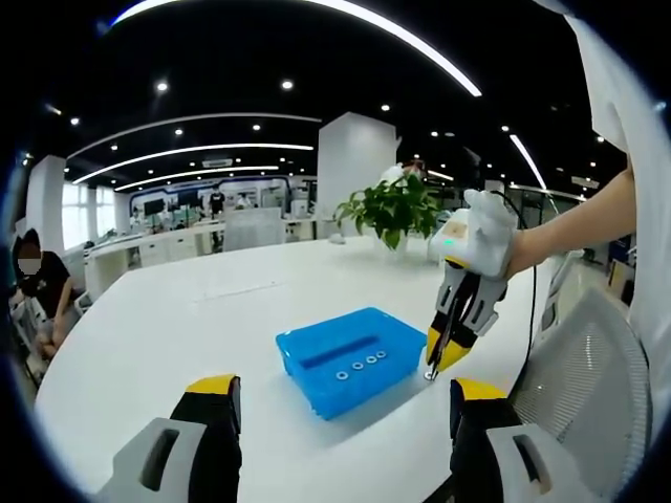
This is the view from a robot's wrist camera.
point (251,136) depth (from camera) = 371 cm
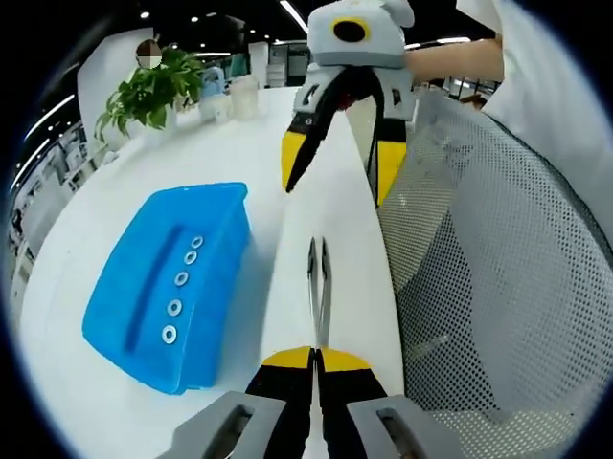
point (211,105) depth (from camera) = 48 cm
